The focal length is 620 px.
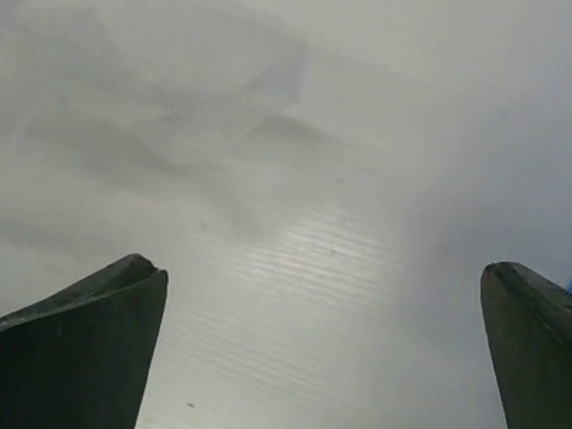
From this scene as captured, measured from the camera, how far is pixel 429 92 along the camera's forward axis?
1.313 feet

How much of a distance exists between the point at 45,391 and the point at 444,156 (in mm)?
333

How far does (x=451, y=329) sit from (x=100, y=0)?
32.7 cm

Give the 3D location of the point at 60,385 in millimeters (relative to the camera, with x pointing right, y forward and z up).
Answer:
(-35, 100, -27)

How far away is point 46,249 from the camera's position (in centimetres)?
40.7

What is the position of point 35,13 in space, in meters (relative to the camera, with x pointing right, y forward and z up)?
(-0.177, 0.443, 0.143)

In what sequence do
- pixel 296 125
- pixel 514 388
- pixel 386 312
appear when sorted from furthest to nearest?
pixel 296 125
pixel 386 312
pixel 514 388

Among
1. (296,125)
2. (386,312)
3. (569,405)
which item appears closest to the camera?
(569,405)

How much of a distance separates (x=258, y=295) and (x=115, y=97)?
0.166 metres

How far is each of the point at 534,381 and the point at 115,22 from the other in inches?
15.72

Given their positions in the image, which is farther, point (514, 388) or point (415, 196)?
point (415, 196)

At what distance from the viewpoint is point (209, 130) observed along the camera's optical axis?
41.2 cm

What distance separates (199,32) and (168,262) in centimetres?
16.0

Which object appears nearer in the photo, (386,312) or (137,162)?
(386,312)

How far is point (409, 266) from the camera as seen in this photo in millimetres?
379

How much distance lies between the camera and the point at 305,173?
39.9 cm

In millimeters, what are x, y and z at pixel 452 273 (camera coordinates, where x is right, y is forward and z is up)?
(103, 376, -36)

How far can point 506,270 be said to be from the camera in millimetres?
132

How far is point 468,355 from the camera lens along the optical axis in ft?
1.198

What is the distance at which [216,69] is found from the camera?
420 mm

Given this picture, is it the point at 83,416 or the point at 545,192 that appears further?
the point at 545,192

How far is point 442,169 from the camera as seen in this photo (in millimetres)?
389

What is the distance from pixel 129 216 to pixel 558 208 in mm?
273
